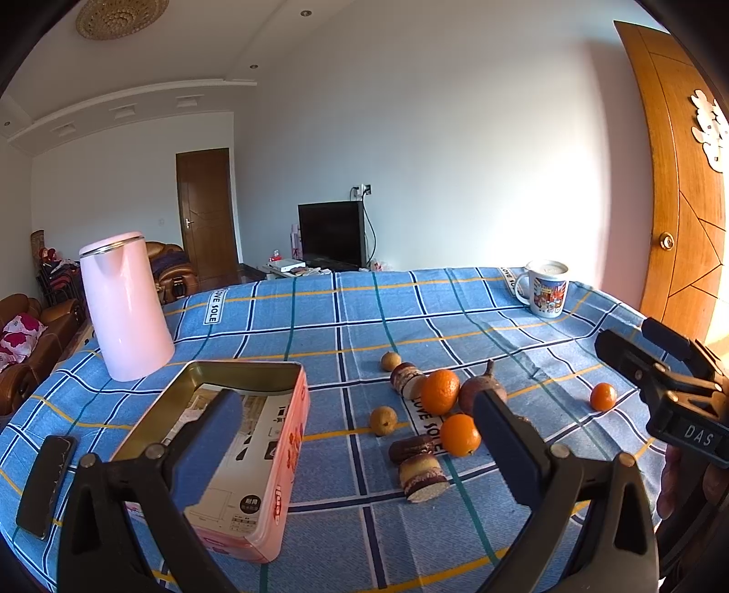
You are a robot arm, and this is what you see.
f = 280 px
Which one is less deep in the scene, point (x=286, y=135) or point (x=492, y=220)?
point (x=492, y=220)
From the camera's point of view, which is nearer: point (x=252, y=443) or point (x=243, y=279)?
point (x=252, y=443)
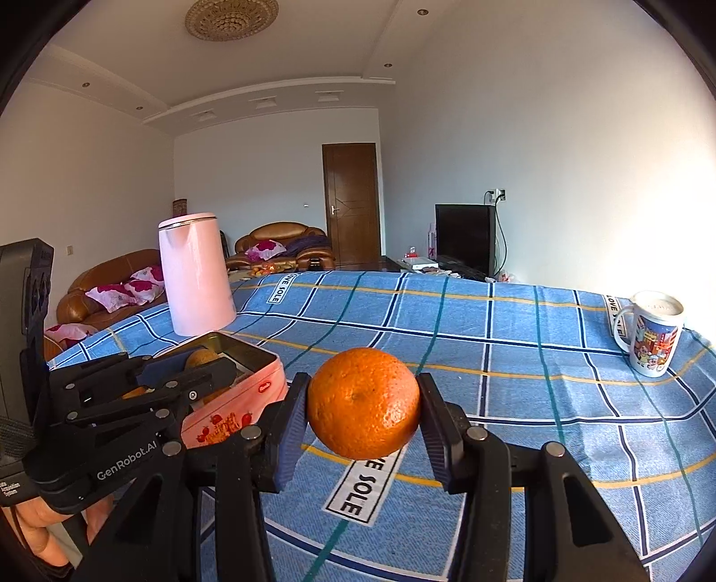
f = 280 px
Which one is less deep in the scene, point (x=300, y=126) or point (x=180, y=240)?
point (x=180, y=240)
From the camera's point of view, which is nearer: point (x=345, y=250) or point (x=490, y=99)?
point (x=490, y=99)
